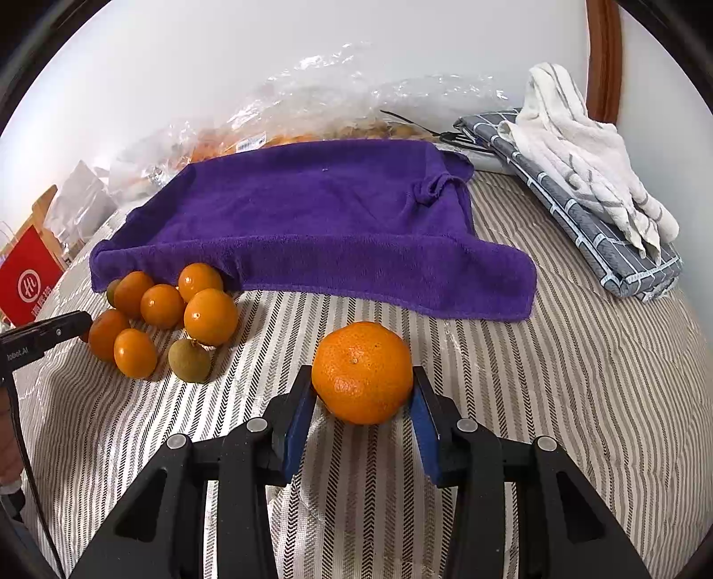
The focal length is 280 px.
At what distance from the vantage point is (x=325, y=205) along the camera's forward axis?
9.33 inches

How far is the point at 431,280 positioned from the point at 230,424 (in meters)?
0.130

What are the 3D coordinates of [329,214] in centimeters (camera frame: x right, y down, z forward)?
(-2.6, -7.5, 22.5)

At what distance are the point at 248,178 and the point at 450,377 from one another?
0.319 meters

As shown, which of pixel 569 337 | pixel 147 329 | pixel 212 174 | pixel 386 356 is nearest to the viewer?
pixel 386 356

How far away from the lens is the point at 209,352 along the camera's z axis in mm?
145

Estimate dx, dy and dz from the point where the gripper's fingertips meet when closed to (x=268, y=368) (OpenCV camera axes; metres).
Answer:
(-0.050, -0.001, 0.008)

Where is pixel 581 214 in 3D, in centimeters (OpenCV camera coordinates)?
(19.2, -7.6, 17.1)

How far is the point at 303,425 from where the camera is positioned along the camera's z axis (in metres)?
0.085

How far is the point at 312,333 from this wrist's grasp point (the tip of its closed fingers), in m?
0.040

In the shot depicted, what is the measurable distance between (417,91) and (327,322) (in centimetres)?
32.0

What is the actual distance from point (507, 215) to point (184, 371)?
28.4cm

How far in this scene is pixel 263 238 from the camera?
6.00 inches

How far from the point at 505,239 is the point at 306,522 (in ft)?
0.763

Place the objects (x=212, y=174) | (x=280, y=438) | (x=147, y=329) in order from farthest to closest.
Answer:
(x=212, y=174)
(x=147, y=329)
(x=280, y=438)

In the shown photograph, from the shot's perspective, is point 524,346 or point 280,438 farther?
point 524,346

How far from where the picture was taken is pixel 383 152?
0.906 feet

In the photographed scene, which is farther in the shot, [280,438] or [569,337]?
[569,337]

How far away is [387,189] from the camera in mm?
249

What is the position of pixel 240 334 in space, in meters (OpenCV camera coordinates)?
(-0.072, 0.019, 0.153)

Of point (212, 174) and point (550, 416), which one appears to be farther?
point (212, 174)

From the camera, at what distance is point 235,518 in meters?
0.040

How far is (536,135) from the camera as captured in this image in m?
0.207

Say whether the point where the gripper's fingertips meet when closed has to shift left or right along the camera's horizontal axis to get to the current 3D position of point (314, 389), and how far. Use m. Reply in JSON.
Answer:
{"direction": "left", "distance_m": 0.019}

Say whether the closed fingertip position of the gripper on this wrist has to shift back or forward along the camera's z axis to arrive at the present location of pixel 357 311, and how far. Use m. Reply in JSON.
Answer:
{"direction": "forward", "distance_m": 0.031}

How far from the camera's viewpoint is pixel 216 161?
30.0 cm

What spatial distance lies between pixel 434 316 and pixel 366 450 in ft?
0.273
